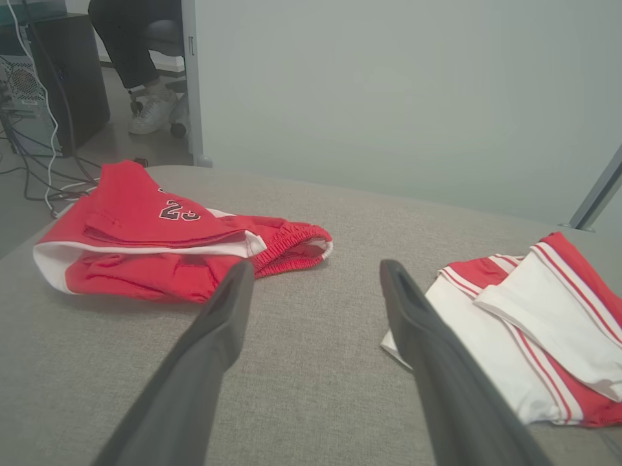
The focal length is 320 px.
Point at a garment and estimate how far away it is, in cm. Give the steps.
Position in the image: (142, 246)
Endpoints: (55, 224), (332, 245)
Apparent span = √((332 − 55)² + (245 − 224)²) = 278 px
Actual span ≈ 23.7 cm
Depth = focal length × actual span ÷ apparent span = 320 × 23.7 ÷ 278 = 27.3 cm
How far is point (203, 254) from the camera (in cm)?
27.3
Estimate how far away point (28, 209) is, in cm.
100.9
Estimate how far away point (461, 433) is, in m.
0.056
